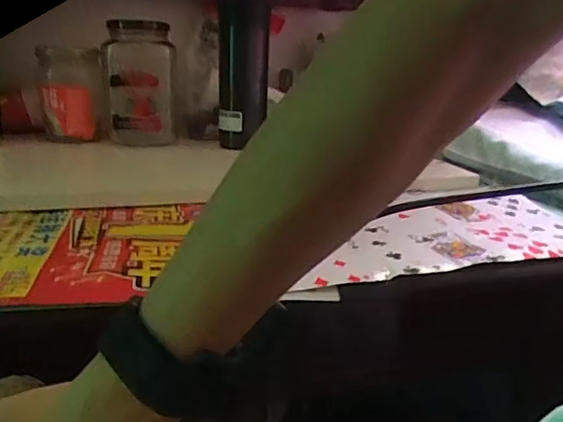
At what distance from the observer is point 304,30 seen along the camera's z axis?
0.93 m

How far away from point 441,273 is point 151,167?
0.50 meters

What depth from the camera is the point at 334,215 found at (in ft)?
0.69

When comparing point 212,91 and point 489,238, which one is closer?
point 489,238

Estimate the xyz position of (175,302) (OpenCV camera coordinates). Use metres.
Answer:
(-0.045, 0.039, 0.218)

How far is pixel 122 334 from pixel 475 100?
0.18 m

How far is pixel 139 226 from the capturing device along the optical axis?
45.4 centimetres

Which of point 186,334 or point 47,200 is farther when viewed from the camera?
point 47,200

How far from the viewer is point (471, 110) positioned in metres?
0.21

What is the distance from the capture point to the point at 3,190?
49.4cm

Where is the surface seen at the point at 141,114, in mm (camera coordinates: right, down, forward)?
(-195, -134, 720)

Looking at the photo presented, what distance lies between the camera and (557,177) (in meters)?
0.60

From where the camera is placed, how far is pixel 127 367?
0.22 m

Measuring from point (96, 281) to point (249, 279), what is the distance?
0.17 metres

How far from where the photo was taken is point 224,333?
0.729ft

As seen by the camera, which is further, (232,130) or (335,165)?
(232,130)

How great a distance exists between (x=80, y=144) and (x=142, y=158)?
0.284ft

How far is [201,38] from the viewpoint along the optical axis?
0.88 meters

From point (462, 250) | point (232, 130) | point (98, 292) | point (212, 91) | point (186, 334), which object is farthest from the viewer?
point (212, 91)

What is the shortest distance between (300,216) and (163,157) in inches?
22.85

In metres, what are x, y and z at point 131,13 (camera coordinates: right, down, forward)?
(-0.268, -0.353, 0.923)

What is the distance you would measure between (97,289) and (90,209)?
18.9 cm

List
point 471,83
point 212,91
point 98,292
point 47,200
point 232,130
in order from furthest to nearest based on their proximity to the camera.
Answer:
1. point 212,91
2. point 232,130
3. point 47,200
4. point 98,292
5. point 471,83
